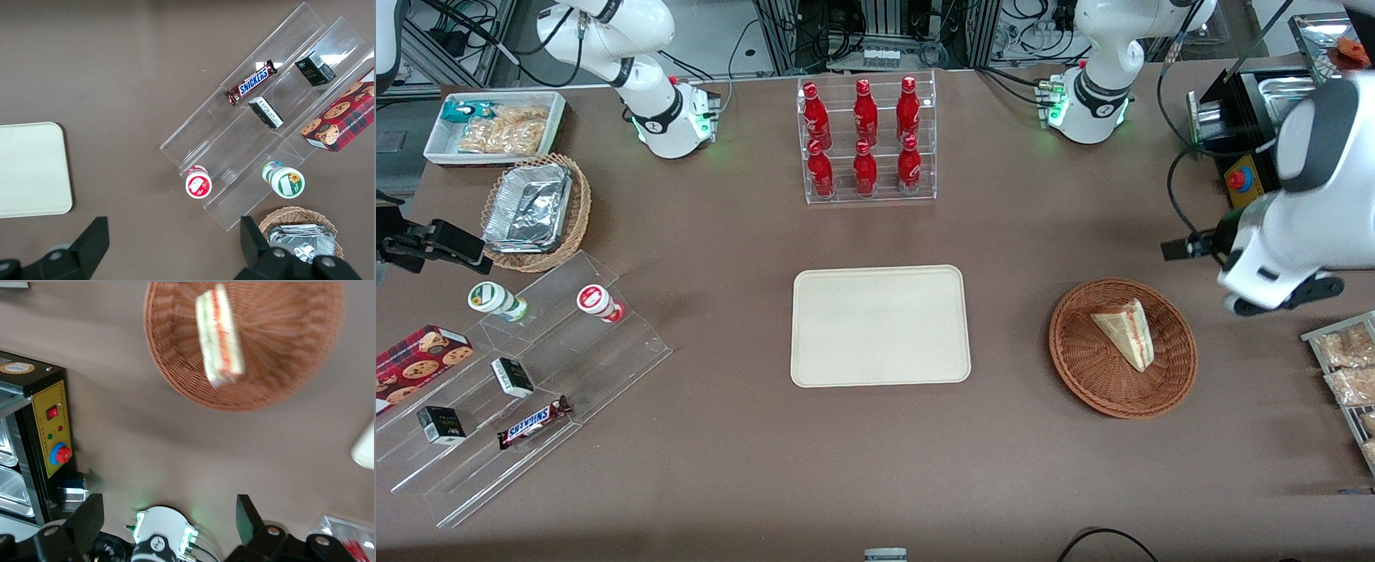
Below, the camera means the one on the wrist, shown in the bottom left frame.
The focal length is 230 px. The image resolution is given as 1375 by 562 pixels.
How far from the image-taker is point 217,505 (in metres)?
0.64

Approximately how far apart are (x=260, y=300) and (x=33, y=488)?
643mm

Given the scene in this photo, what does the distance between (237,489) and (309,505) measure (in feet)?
0.60

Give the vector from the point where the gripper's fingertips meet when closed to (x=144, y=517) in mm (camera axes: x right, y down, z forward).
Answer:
(-119, 224, 511)

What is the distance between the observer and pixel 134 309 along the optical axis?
1.372 feet

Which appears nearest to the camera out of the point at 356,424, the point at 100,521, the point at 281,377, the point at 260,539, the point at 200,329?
the point at 260,539

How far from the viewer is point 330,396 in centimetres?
42.9

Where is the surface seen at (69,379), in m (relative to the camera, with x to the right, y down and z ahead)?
(-0.275, -0.105, 0.523)

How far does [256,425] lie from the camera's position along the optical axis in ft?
1.61

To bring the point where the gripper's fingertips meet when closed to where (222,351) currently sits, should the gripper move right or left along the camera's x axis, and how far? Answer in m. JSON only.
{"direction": "right", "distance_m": 0.060}

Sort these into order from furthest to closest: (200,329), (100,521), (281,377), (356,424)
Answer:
(356,424) > (281,377) > (200,329) > (100,521)

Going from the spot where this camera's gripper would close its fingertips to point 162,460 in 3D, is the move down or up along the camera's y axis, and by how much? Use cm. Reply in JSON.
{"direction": "down", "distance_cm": 4.0}

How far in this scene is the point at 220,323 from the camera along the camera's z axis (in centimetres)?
33.1

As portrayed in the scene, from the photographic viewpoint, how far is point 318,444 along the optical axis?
0.48 m

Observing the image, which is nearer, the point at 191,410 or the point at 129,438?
the point at 191,410

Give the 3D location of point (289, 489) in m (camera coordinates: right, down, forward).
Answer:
(0.250, 0.160, 0.562)

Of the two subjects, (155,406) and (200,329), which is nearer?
(200,329)

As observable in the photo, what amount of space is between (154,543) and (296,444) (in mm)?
429

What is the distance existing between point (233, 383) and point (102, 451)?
0.40 meters

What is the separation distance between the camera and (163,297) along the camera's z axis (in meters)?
0.37

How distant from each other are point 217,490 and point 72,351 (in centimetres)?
48.9

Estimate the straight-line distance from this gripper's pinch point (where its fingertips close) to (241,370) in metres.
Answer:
0.22

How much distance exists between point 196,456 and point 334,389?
32.6cm

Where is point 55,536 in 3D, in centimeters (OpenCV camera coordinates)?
(-6.0, 5.0, 10.2)

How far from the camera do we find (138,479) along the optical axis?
0.65m

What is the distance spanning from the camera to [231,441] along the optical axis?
0.52m

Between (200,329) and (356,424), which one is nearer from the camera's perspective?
(200,329)
